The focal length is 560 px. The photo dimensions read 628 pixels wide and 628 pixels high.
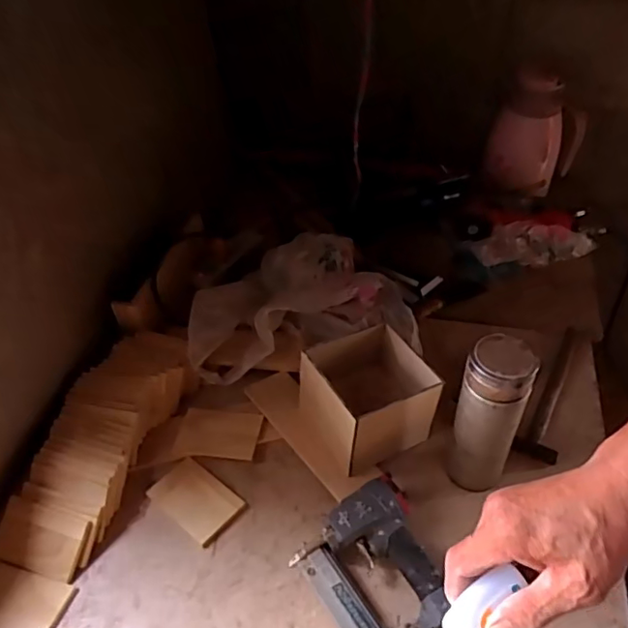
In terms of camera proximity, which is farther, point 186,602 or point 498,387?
point 186,602

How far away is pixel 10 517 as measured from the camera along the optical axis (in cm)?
64.7

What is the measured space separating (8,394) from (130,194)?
479 mm

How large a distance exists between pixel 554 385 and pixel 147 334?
1.947ft

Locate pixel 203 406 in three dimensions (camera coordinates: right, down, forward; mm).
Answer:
(-156, 133, 795)

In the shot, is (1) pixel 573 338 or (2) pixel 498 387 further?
(1) pixel 573 338

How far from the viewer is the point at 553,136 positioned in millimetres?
1016

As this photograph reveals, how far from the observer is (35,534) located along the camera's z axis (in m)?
0.640

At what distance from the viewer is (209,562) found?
24.82 inches

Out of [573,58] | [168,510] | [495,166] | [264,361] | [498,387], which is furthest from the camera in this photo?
[495,166]

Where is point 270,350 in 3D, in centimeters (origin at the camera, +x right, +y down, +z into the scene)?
(-6.3, 5.5, 81.9)

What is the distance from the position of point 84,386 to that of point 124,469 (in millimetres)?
150

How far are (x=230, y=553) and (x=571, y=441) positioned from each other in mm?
448

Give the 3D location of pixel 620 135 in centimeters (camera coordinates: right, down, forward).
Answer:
(56.7, -32.6, 103.2)

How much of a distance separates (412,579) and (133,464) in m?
0.379

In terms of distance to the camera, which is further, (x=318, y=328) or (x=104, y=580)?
(x=318, y=328)

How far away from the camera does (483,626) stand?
346mm

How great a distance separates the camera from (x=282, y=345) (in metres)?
0.861

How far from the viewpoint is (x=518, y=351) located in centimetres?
55.0

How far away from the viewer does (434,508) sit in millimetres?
652

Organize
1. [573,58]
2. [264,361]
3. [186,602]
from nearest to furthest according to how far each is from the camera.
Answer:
[186,602], [264,361], [573,58]

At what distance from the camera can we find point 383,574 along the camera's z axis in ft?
1.974

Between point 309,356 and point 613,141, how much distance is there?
0.758m
